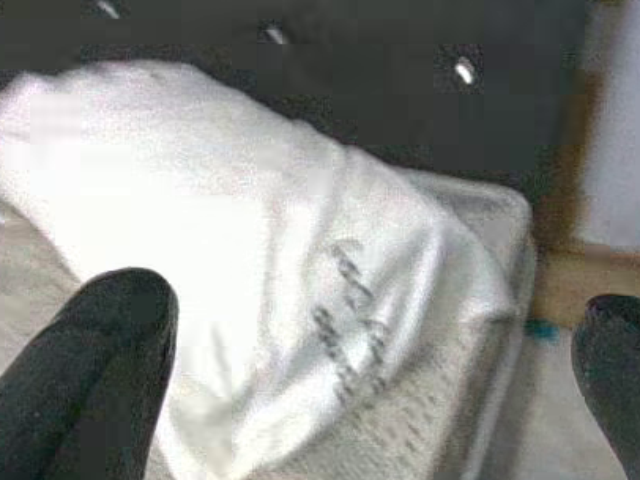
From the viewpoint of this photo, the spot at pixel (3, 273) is 77.9 centimeters away.
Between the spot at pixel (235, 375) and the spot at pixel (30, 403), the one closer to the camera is the spot at pixel (30, 403).
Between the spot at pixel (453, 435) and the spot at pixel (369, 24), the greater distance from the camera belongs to the spot at pixel (369, 24).
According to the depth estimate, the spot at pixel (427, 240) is 62.6 centimeters from the camera.
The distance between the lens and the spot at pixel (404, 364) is 62.4 centimeters.
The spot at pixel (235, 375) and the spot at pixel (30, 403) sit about 48.2 centimeters from each other.
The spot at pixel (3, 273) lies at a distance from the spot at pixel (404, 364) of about 49.6 centimeters.
